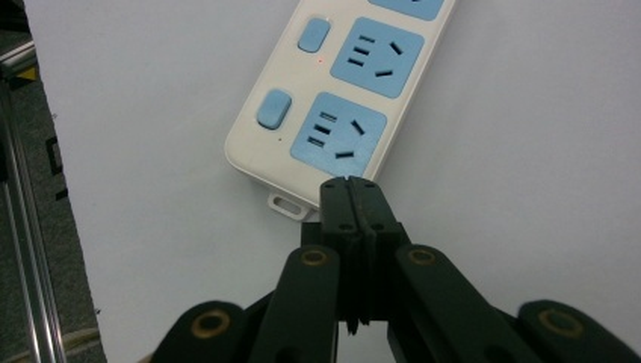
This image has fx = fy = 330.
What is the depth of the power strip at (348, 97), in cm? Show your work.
Physical size ≈ 6.9 cm
Edge pixels: (270, 61), (400, 122)
Size in pixels = √((400 − 270)² + (122 − 61)²) = 144 px
Distance = focal length × physical size / size in pixels = 330 × 6.9 / 144 = 15.8 cm
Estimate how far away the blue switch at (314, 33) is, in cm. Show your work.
Physical size ≈ 1.7 cm
Edge pixels: (306, 50), (321, 20)
Size in pixels = √((321 − 306)² + (50 − 20)²) = 34 px
Distance = focal length × physical size / size in pixels = 330 × 1.7 / 34 = 16.5 cm
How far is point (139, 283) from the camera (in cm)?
17.6
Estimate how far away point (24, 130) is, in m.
1.098
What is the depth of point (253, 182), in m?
0.179
